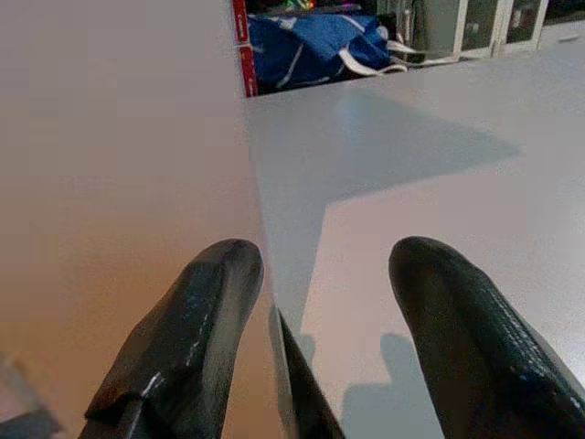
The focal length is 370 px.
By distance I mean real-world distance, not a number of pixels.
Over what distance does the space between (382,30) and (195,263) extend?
993 millimetres

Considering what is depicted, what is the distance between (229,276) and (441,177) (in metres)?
0.323

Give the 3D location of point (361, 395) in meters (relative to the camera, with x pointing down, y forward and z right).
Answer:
(0.083, 0.175, 0.031)

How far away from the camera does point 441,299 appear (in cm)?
7.6

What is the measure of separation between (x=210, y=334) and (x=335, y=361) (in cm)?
14.3

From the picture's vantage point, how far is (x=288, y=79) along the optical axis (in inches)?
33.10

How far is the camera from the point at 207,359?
0.208ft

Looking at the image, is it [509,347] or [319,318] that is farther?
[319,318]

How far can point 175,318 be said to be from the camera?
0.066 meters

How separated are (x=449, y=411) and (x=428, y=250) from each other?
34mm

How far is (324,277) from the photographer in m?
0.252

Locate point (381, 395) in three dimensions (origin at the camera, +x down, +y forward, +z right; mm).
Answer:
(82, 173, 40)

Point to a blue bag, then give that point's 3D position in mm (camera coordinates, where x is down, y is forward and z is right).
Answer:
(312, 45), at (-379, 813, 36)

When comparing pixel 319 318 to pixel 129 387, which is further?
pixel 319 318

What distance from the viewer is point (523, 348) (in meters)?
0.061

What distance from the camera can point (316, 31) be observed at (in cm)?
81.7

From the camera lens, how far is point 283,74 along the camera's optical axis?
837 mm

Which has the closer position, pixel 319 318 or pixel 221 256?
pixel 221 256
